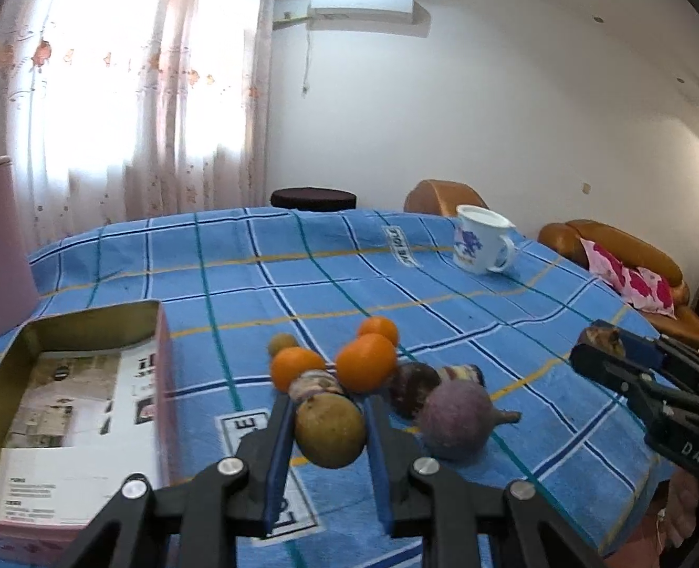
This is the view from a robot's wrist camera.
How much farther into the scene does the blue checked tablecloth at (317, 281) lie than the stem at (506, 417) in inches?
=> About 9.3 in.
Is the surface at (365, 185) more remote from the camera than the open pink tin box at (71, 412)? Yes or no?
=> Yes.
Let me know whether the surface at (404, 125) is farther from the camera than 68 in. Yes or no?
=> Yes.
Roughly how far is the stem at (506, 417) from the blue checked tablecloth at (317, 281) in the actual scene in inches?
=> About 11.2 in.
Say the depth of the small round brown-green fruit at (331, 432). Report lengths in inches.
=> About 3.8 in.
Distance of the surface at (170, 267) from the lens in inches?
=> About 15.2 in.
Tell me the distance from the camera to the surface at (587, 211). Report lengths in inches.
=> About 92.8 in.
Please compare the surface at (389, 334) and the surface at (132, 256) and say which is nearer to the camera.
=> The surface at (389, 334).
